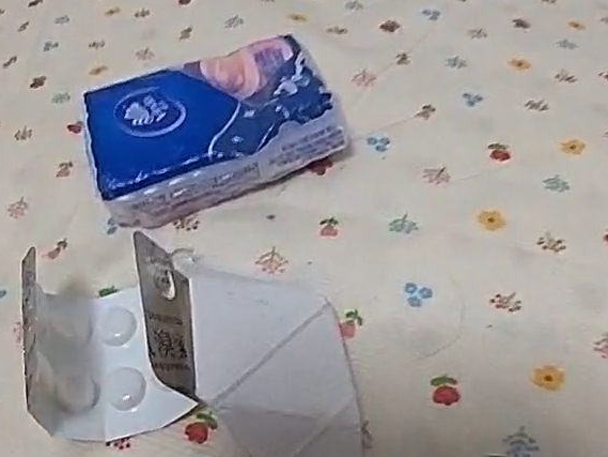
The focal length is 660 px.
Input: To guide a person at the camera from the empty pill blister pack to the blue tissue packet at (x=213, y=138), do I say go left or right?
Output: right
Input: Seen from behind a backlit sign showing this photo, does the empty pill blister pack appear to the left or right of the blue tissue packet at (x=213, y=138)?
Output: right
